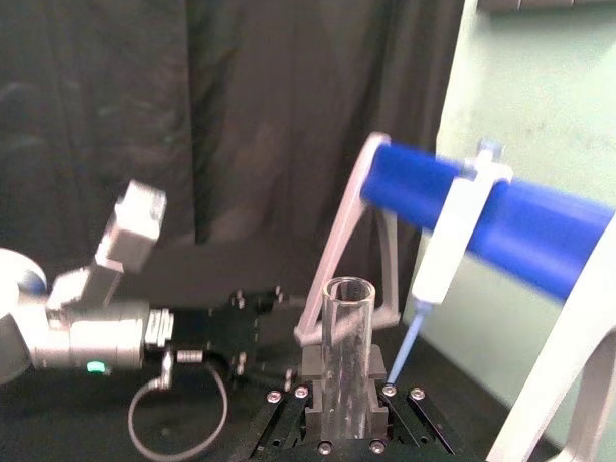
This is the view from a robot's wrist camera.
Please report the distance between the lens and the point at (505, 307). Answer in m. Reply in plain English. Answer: That's 0.782 m.
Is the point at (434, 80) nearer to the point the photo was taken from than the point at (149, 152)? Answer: no
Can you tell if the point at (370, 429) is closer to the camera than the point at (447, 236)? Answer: yes
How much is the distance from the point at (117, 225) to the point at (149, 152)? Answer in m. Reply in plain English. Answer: approx 0.491 m
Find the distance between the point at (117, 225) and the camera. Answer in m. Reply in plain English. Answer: About 0.242 m from the camera.
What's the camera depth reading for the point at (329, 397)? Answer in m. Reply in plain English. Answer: Roughly 0.139 m from the viewpoint.
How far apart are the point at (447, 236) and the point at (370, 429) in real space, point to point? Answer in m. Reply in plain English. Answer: ~0.218 m
